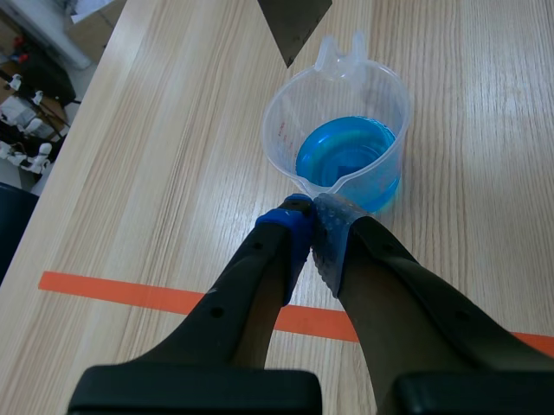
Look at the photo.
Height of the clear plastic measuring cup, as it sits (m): 0.089
